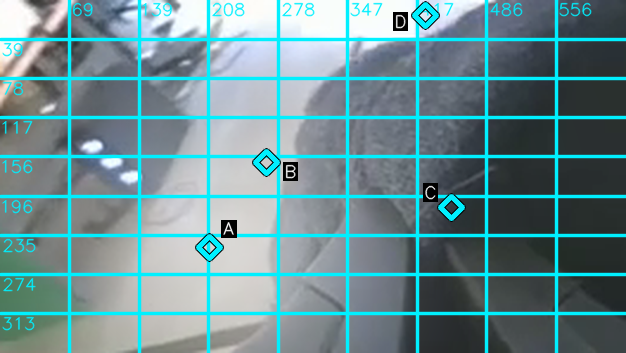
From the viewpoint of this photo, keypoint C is 0.09 m away.
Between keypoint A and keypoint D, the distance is 1.18 m.
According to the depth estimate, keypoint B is 3.00 m from the camera.
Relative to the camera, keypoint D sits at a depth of 2.79 m.
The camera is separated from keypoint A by 2.92 m.
